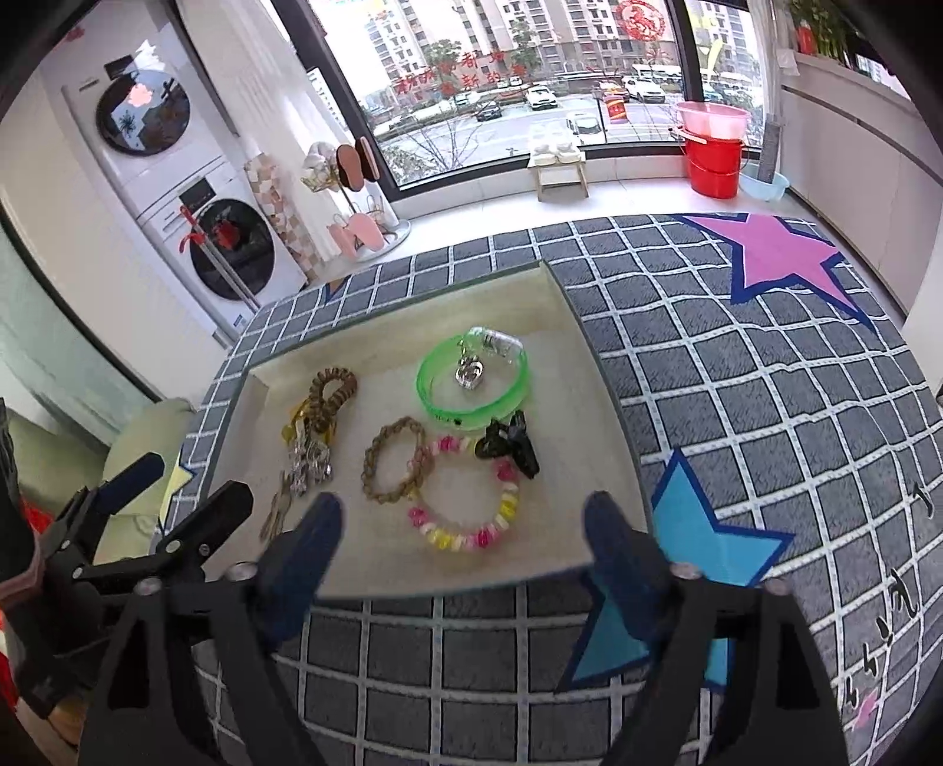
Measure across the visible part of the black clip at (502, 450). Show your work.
Physical size ≈ 2.9 cm
Edges: (478, 458), (530, 442)
Apparent size = √((530 − 478)² + (458 − 442)²) = 54 px
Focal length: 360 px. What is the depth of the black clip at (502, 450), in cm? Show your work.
Depth = focal length × physical size ÷ apparent size = 360 × 2.9 ÷ 54 = 19.3 cm
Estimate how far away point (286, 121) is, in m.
1.231
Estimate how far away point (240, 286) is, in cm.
106.3
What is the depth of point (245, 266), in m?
1.335
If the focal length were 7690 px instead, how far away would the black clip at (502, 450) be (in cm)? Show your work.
Depth = focal length × physical size ÷ apparent size = 7690 × 2.9 ÷ 54 = 413.0 cm
